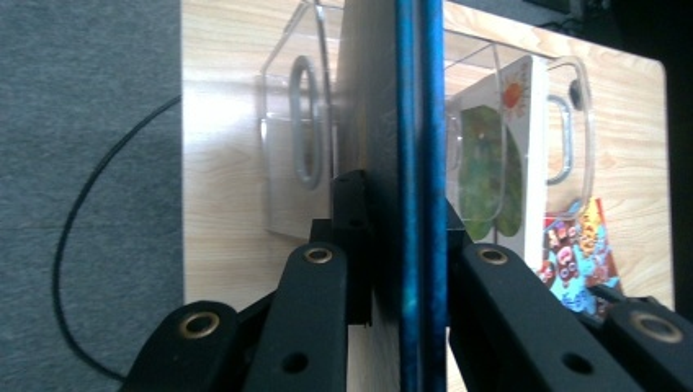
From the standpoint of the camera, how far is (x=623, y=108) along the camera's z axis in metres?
0.58

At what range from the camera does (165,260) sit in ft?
2.81

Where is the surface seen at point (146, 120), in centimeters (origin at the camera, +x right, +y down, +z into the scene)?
(-48.0, -18.2, 84.5)

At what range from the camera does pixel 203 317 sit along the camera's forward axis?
2.44 inches

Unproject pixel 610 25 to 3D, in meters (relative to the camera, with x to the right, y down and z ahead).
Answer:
(1.044, -0.677, 1.392)

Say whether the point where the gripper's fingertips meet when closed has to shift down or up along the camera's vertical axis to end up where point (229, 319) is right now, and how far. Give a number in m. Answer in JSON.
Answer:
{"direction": "down", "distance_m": 0.019}

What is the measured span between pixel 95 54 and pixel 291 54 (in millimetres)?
746

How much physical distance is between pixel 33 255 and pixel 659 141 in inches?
49.31

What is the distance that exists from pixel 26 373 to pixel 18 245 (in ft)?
0.88

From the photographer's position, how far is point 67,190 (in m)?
0.78

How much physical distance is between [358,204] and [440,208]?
3.4 centimetres

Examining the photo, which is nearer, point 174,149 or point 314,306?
point 314,306

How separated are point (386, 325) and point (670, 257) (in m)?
0.81

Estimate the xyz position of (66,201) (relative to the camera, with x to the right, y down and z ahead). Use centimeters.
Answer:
(-61.7, 1.2, 77.4)

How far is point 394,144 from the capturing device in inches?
2.74

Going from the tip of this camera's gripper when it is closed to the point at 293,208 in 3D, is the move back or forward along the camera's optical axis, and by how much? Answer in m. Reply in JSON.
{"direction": "forward", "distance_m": 0.217}

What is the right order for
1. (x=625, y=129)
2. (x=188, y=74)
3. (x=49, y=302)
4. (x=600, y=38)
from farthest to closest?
(x=600, y=38) > (x=49, y=302) > (x=625, y=129) > (x=188, y=74)

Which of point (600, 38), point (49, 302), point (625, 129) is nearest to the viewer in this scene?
point (625, 129)

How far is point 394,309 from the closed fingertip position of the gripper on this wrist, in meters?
0.04

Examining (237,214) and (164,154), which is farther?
(164,154)

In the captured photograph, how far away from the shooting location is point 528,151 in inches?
11.13

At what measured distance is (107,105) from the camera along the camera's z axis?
31.94 inches

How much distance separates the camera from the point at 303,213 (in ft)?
1.09

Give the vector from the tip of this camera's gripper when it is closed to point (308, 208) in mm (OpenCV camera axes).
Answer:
(-46, 9, 221)

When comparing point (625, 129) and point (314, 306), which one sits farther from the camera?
point (625, 129)

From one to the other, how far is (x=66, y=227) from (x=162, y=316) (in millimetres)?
290

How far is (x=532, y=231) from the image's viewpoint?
28.0 centimetres
